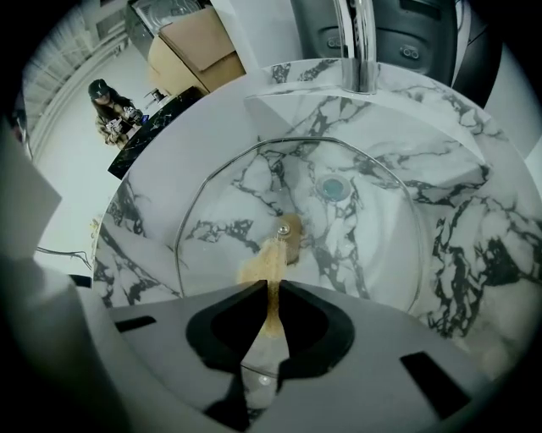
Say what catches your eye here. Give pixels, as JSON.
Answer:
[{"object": "glass pot lid", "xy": [356, 242]}, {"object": "marble sink", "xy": [483, 254]}]

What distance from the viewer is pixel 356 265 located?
0.145 meters

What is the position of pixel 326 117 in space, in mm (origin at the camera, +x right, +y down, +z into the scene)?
(76, -142, 145)

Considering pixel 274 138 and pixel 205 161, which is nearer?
pixel 205 161

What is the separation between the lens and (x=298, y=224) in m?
0.189

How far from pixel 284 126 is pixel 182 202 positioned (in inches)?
9.27

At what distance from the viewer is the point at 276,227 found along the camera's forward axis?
0.201m

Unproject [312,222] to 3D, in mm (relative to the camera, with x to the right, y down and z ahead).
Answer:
(60, 8, 189)

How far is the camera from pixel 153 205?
0.555 ft

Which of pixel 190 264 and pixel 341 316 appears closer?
pixel 341 316

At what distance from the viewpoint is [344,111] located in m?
0.122

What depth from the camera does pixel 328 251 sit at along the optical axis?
0.164m

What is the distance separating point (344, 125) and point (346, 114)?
17mm

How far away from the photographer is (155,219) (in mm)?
179

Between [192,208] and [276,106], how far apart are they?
0.251m

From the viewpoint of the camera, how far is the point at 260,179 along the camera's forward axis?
25.7cm

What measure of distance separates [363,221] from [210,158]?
0.283m

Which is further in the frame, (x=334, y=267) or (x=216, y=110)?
(x=216, y=110)
